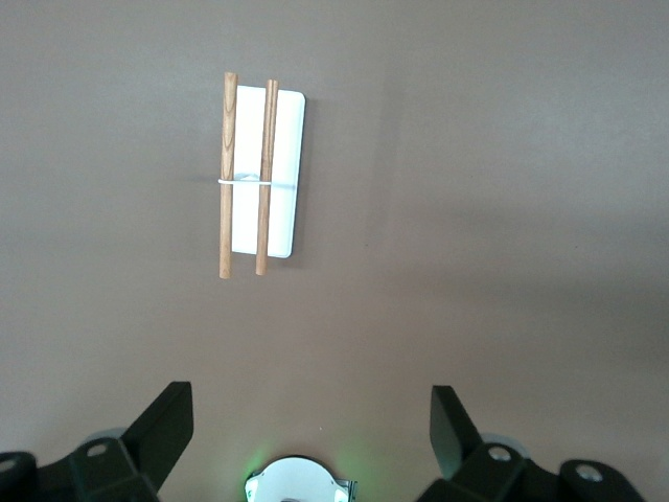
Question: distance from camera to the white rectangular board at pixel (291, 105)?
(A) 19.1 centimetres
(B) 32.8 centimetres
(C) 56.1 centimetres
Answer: (C) 56.1 centimetres

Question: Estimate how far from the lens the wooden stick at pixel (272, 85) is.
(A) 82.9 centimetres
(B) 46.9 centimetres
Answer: (B) 46.9 centimetres

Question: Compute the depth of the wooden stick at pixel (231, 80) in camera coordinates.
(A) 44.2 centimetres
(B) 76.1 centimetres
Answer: (A) 44.2 centimetres

